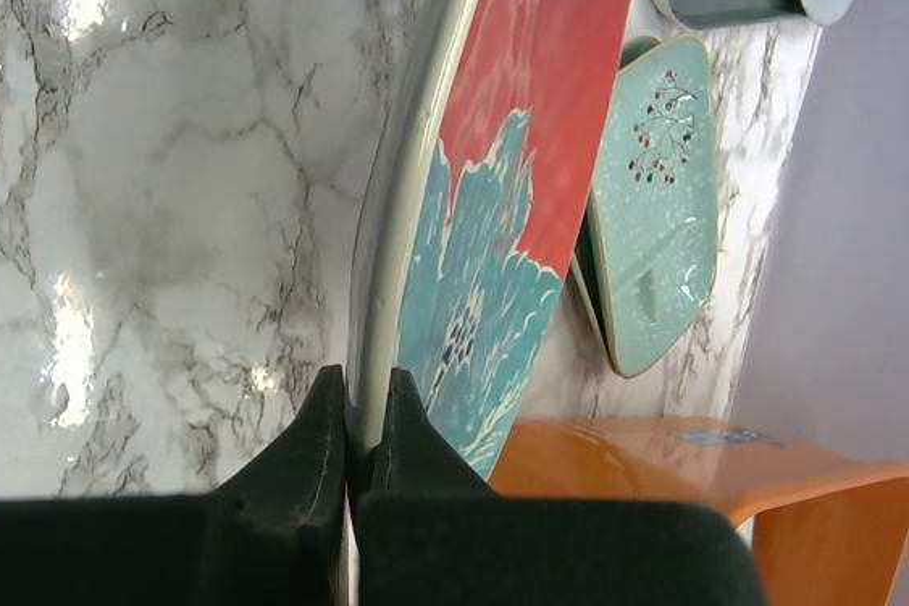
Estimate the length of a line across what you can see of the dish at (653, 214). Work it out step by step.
True size ≈ 21.9 cm
Edges: (645, 52), (645, 369)
Size in pixels = 369 - 52 = 317 px
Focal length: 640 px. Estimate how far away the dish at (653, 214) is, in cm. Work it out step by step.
Distance from the camera = focal length × true size / size in pixels = 640 × 21.9 / 317 = 44.2 cm
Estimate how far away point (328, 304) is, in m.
0.330
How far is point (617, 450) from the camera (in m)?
0.371
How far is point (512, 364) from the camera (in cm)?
26.1
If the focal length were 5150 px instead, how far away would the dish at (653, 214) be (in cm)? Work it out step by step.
Distance from the camera = focal length × true size / size in pixels = 5150 × 21.9 / 317 = 355.8 cm
